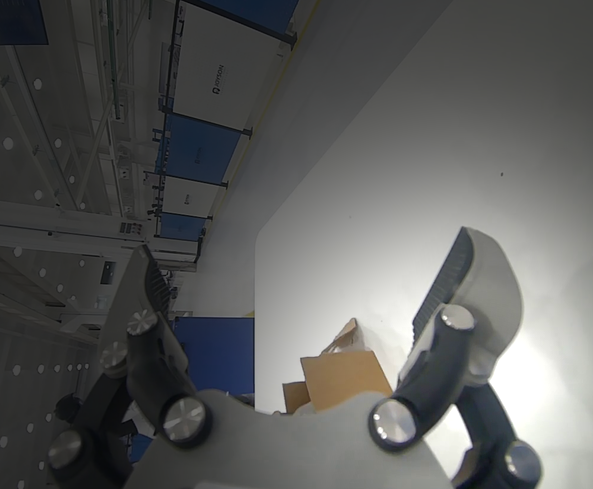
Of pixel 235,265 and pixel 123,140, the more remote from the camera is pixel 123,140.
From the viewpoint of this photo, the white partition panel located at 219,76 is 11 feet away.
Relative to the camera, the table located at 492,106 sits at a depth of 1 foot.
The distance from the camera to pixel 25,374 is 16 feet.
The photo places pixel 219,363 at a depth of 5 feet.
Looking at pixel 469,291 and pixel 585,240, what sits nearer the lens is pixel 469,291.
